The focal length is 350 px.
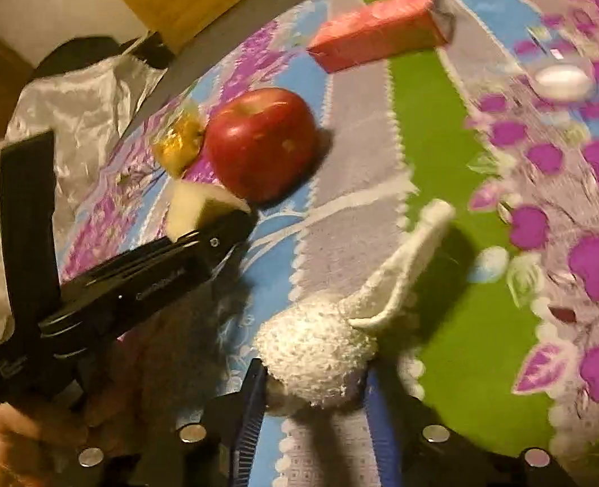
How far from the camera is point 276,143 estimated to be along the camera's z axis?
199 millimetres

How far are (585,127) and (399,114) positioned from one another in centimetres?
11.5

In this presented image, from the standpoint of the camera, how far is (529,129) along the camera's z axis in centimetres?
13.4

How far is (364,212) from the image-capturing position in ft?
0.563

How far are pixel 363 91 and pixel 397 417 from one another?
235 mm

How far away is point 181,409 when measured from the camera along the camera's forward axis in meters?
0.168

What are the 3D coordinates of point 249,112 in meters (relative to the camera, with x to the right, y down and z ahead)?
(-0.031, -0.081, 0.203)

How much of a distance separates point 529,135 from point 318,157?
0.132 m

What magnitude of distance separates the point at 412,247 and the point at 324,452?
0.081 metres

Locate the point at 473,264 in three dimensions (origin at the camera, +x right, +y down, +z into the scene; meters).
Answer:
(0.064, 0.007, 0.117)

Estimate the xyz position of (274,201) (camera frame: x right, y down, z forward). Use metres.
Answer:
(-0.016, -0.027, 0.220)

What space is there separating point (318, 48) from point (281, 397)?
294 millimetres

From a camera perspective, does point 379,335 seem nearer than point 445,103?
Yes

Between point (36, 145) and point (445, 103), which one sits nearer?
point (36, 145)

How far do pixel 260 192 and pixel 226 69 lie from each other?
508 millimetres

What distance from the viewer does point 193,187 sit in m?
0.200

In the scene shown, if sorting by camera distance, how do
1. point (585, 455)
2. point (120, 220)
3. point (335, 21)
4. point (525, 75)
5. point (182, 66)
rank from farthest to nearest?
point (182, 66)
point (120, 220)
point (335, 21)
point (525, 75)
point (585, 455)

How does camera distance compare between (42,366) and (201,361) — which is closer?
(42,366)

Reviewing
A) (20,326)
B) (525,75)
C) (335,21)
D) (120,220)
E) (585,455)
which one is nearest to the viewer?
(585,455)

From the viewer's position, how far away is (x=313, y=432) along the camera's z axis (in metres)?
0.120

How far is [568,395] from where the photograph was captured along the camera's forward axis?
7.3 cm

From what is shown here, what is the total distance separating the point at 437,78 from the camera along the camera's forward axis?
0.202 meters

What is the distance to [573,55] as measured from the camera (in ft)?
0.445
